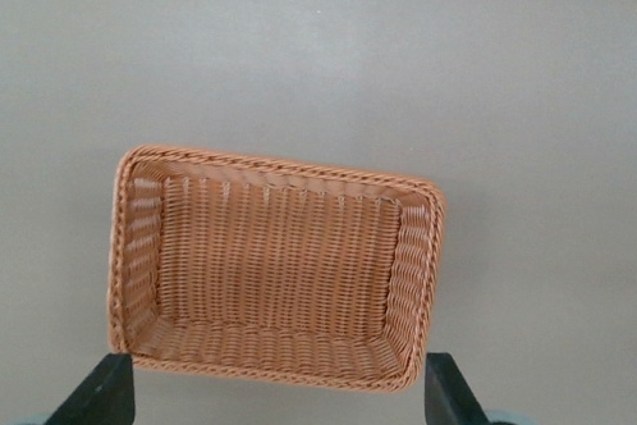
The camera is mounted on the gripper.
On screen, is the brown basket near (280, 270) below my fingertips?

No.

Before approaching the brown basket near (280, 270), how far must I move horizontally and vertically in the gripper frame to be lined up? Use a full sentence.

The sideways and vertical offset from the gripper's axis to the brown basket near (280, 270) is 2.7 centimeters to the left and 8.4 centimeters down.

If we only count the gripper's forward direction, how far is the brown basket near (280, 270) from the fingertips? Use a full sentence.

The approach depth from the fingertips to the brown basket near (280, 270) is about 41.2 centimeters.

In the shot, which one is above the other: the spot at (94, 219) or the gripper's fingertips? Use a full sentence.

The spot at (94, 219) appears above the gripper's fingertips in the shot.

